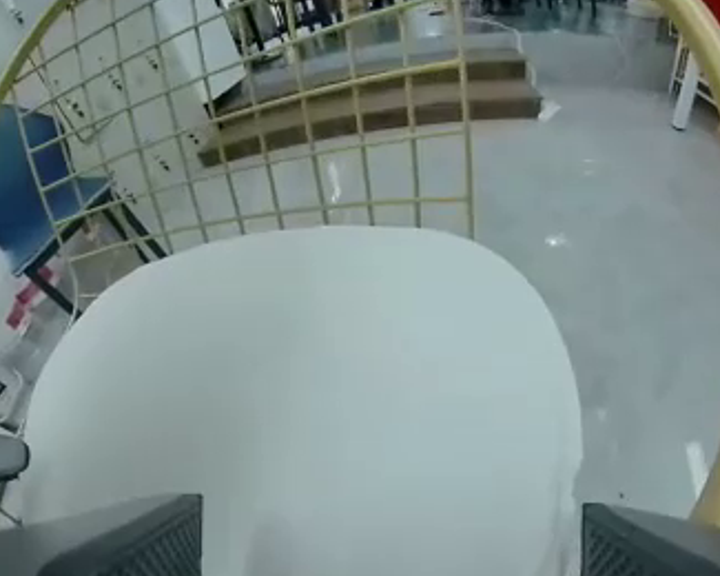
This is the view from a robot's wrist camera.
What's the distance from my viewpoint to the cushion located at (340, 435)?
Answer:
The cushion located at (340, 435) sits about 14.4 centimetres away.
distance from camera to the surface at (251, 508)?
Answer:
About 13.6 centimetres.
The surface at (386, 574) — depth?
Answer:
Estimated at 9.8 centimetres.
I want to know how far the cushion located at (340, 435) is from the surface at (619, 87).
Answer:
About 245.5 centimetres.
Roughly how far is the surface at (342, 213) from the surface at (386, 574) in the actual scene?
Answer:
I get 111.7 centimetres.
